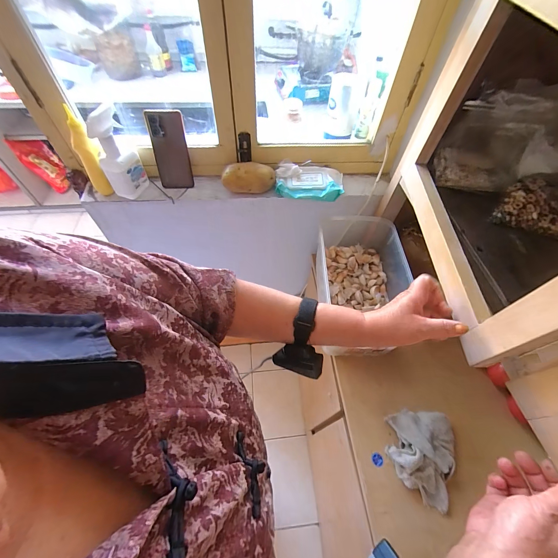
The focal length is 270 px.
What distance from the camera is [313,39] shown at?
1352mm

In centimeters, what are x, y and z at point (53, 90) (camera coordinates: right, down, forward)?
(-41.9, -34.9, 49.6)

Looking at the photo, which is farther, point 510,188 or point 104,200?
point 104,200

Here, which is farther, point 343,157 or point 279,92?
point 279,92

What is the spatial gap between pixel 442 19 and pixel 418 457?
812mm

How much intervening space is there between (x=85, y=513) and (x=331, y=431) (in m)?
1.202

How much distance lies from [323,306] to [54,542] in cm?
30.7

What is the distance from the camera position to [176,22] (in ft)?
5.258

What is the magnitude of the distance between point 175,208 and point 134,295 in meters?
0.500

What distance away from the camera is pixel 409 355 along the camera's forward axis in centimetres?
66.7

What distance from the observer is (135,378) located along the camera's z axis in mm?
164

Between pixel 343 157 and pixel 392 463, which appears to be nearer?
pixel 392 463

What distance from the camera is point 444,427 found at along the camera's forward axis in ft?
1.812

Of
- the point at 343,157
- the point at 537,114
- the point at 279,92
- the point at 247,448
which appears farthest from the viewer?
the point at 279,92

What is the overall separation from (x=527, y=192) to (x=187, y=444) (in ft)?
2.151

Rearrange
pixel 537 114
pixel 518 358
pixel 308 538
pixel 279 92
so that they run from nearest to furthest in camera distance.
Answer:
1. pixel 518 358
2. pixel 537 114
3. pixel 308 538
4. pixel 279 92

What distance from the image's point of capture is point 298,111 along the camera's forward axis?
709 millimetres

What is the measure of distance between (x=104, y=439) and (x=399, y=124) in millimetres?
770

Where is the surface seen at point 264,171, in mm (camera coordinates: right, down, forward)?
(-33, -254, 632)

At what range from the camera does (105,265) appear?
23.2 centimetres

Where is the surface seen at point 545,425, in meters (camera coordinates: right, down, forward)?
(0.295, 0.162, 0.297)

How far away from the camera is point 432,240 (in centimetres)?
45.7

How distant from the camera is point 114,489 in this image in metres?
0.153
